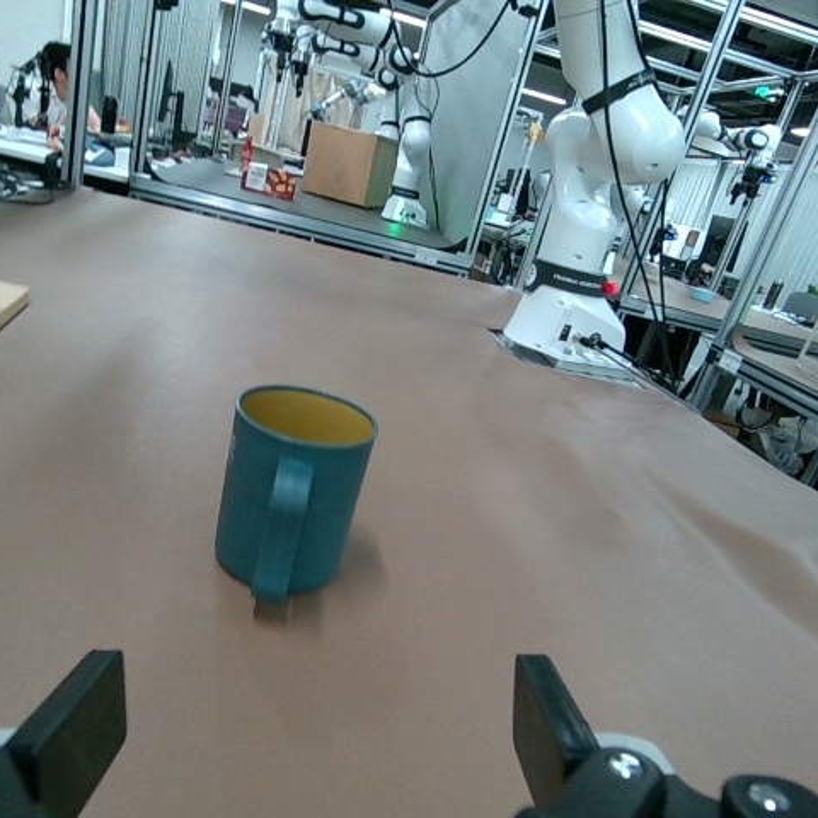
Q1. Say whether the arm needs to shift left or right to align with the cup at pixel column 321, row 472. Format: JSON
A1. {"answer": "left"}

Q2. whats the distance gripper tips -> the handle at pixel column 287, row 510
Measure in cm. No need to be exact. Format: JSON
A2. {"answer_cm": 17}

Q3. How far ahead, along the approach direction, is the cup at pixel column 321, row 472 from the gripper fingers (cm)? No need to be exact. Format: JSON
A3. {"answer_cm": 18}

